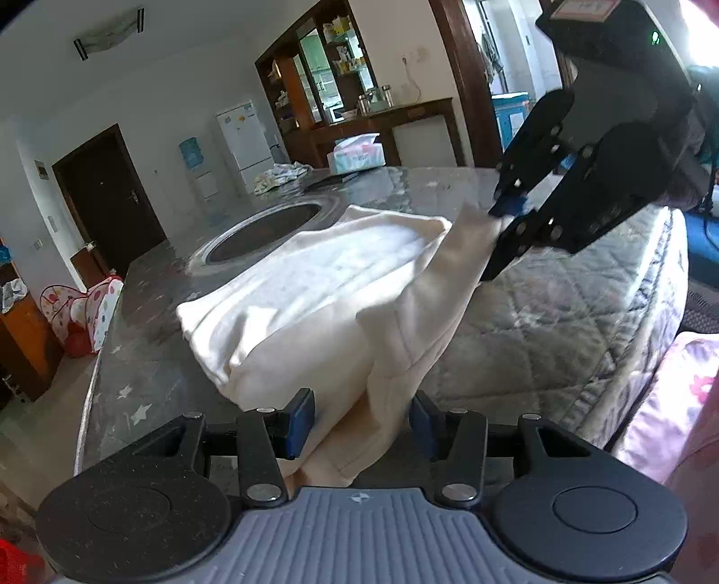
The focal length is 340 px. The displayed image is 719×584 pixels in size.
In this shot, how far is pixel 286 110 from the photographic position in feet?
12.575

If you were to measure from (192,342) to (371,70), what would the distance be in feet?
9.547

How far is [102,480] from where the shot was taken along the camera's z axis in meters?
0.049

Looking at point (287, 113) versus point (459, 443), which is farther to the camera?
point (287, 113)

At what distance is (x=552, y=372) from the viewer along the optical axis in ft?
0.534

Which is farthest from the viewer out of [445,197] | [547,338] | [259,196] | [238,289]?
[259,196]

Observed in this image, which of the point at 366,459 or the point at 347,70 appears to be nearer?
the point at 366,459

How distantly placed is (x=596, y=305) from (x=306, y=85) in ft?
14.963

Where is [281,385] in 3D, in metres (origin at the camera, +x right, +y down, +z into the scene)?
(-0.048, 0.042, 0.192)

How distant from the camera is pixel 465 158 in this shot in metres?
2.194

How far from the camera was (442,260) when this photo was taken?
0.178m

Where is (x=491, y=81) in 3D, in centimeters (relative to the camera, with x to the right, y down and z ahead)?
(140.8, -253.9, 275.2)

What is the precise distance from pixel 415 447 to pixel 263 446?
0.097 m

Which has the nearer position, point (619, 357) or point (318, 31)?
point (619, 357)

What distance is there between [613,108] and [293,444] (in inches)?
9.03

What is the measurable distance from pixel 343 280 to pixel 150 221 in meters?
4.517

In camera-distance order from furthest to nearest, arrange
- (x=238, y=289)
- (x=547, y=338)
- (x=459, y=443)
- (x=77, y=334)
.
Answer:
(x=77, y=334)
(x=238, y=289)
(x=547, y=338)
(x=459, y=443)

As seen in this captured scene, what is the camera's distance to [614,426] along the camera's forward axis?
0.403 ft

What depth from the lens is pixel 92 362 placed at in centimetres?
208.2

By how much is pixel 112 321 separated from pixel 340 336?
0.528m

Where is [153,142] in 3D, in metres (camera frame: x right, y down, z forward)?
(-2.683, -2.237, 3.259)

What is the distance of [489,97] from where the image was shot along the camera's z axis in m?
1.918

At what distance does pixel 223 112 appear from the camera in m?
3.268
